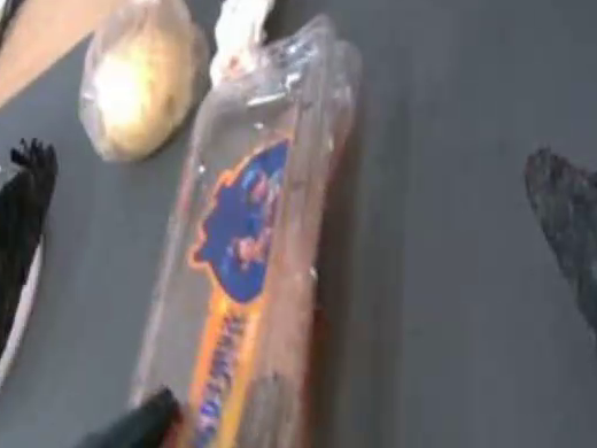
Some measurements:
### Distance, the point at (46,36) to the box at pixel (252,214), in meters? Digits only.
0.521

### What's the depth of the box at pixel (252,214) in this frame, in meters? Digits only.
0.269

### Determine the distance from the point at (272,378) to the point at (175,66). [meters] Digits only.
0.202

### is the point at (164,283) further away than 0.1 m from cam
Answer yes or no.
Yes.

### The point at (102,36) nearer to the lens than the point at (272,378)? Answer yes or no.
No.

